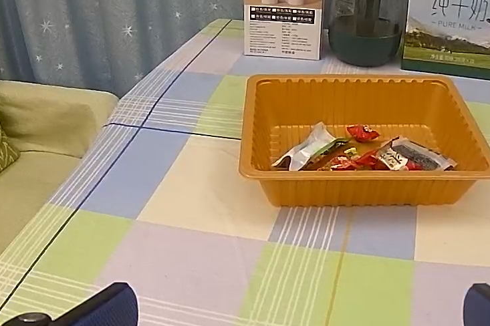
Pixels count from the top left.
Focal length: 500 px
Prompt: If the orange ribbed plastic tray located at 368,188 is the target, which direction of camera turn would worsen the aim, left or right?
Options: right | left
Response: left

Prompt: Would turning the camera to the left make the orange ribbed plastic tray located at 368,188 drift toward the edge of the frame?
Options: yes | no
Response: yes

